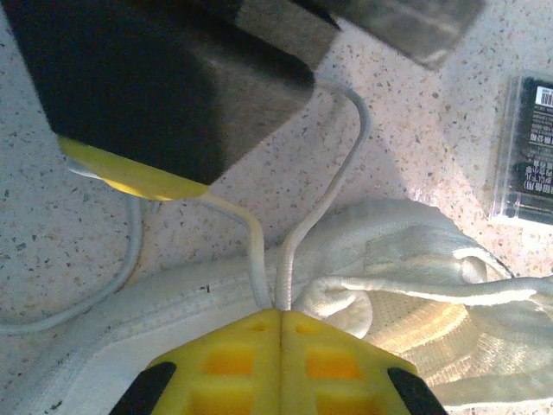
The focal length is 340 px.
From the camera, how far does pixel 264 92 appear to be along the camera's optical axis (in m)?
0.066

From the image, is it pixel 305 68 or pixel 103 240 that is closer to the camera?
pixel 305 68

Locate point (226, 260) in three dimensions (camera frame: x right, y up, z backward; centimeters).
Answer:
(-2.6, -2.8, -17.5)

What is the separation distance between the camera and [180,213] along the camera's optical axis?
178mm

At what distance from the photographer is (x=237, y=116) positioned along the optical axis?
0.070 metres

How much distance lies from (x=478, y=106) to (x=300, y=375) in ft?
0.657

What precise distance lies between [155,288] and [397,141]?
5.94 inches

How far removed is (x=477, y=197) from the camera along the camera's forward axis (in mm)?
194

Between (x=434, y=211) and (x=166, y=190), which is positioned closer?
(x=166, y=190)

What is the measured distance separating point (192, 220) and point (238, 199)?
2.7 centimetres

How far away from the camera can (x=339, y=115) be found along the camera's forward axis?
189 millimetres

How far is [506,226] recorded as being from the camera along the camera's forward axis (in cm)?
19.4

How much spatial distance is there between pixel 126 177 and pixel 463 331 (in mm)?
138

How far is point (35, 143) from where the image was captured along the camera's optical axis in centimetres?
17.3

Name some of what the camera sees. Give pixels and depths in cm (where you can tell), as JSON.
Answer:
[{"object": "flat black rectangular packet", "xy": [527, 147], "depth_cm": 18.8}, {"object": "small white fabric sneaker", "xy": [415, 290], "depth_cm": 11.8}, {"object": "thin white lace", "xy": [331, 188]}, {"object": "speckled beige tabletop", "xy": [415, 121], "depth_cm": 19.3}]

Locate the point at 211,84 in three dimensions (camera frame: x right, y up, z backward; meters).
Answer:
(-0.013, 0.024, -0.065)

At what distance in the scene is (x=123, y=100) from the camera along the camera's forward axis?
0.218 feet

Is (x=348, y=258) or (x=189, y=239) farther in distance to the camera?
(x=189, y=239)
